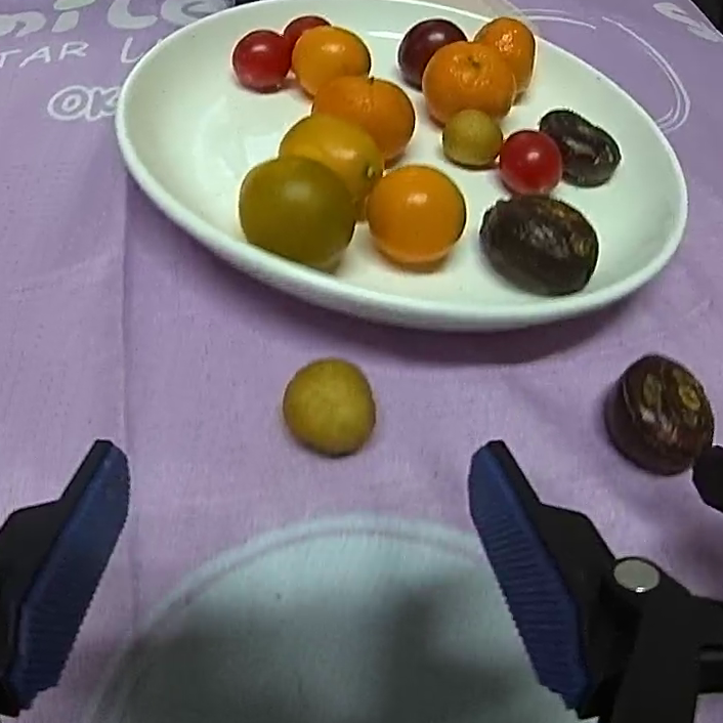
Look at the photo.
1. If the small yellow-green fruit @ 328,408 is going to bump into the dark passion fruit @ 661,428 by moving sideways, it has to move which way in the picture, right or left?
right
2. Which way, right or left in the camera view, would the small yellow-green fruit @ 328,408 need to slide to close the horizontal gap with the dark passion fruit @ 661,428?
right
